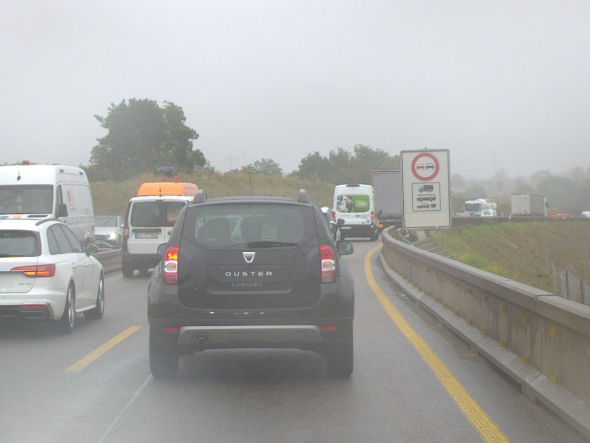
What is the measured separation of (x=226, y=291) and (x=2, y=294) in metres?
6.27

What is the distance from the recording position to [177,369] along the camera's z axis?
46.1 ft

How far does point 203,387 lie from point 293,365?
0.78m

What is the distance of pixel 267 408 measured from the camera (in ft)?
45.8

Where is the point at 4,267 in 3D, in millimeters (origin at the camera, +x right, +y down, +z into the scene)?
(-3361, 525, 19388)

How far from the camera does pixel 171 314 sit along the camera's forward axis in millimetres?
14067

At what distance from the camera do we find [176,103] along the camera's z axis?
13991 millimetres

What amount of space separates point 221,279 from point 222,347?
60cm

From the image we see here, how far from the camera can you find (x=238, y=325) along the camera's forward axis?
1410 centimetres

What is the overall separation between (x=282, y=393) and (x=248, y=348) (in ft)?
1.53

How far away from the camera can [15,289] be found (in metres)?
19.4

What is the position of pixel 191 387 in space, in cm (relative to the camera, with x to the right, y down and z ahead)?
(-86, 137, 1402)

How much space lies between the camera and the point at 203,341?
14.1 meters

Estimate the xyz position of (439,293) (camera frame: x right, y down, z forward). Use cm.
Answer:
(206, 102, 2394)

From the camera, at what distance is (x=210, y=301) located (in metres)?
14.0

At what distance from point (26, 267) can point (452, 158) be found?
80.9 feet

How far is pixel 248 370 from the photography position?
45.9ft

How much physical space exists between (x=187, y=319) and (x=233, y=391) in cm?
72
